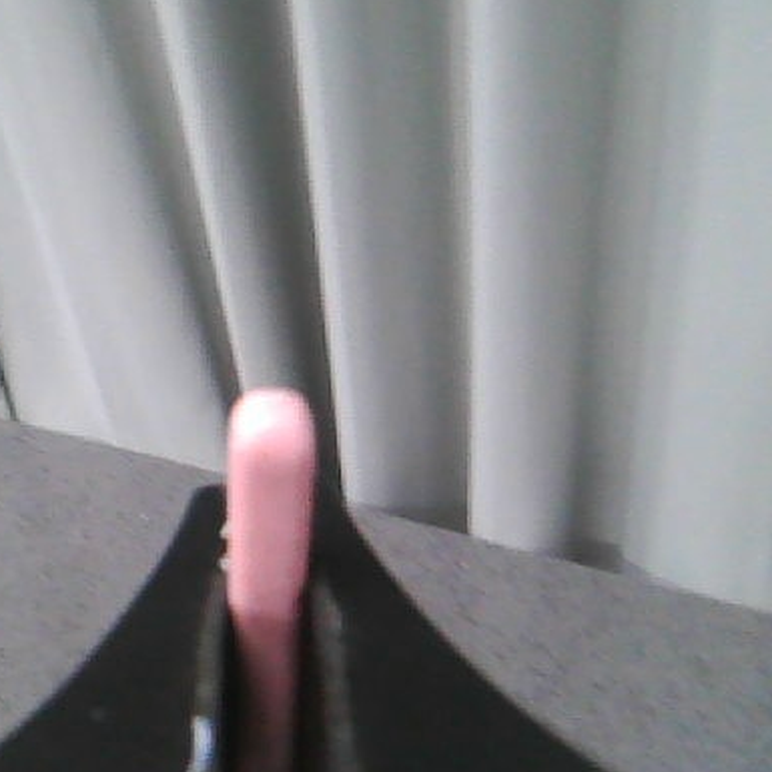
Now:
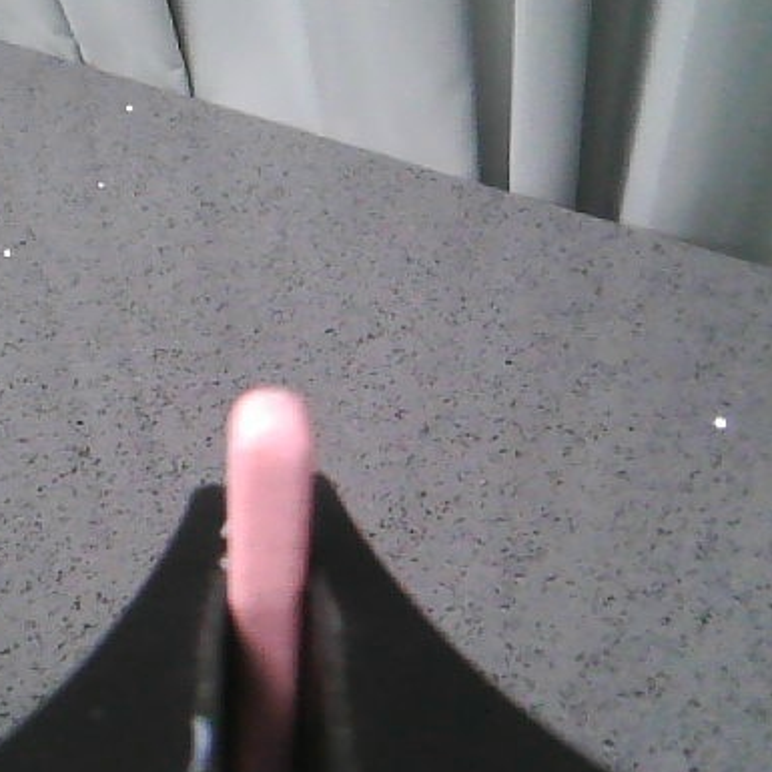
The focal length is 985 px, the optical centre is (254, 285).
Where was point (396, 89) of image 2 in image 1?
[166, 413]
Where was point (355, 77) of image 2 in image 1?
[136, 405]
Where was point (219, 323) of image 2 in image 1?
[35, 621]
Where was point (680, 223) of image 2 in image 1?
[380, 497]
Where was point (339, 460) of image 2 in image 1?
hidden
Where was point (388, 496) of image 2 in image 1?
hidden
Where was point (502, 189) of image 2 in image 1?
hidden
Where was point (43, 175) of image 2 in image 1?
out of view
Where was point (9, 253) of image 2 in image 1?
out of view
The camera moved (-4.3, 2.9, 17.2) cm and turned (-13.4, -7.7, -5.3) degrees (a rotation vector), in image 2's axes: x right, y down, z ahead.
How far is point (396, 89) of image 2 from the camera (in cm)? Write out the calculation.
Same point in image 1: (166, 413)
Lens distortion: small
With the camera's turn undone = (166, 413) rotated by (13.4, 7.7, 5.3) degrees = (298, 179)
Shift in x = 298 - 396 = -98 px
Pixels from centre = 298 - 254 = 44 px
Depth = (focal length * move right - pixels from centre * move ahead) / shift = (985 * (-4.3) - 44 * 17.2) / (-98) = (-4235.5 - 756.8) / (-98) = -4992.3 / (-98) = 50.9 cm
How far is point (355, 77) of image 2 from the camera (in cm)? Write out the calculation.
Same point in image 1: (136, 405)
Lens distortion: small
With the camera's turn undone = (136, 405) rotated by (13.4, 7.7, 5.3) degrees = (270, 168)
Shift in y = 168 - 77 = 91 px
Pixels from centre = 168 - 285 = -117 px
Depth = (focal length * move down - pixels from centre * move ahead) / shift = (985 * 2.9 - (-117) * 17.2) / 91 = (2856.5 - (-2012.4)) / 91 = 4868.9 / 91 = 53.5 cm
